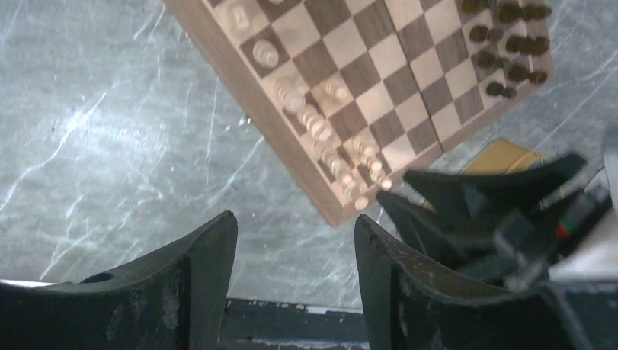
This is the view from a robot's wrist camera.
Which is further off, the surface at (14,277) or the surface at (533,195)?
The surface at (14,277) sits farther back.
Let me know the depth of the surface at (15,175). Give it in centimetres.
It's 27.1 centimetres away.
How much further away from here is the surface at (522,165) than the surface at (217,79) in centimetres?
My estimate is 7.1 centimetres.
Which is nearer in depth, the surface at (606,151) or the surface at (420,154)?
Looks like the surface at (606,151).
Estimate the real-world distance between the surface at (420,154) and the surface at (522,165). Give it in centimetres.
Around 11.6 centimetres.
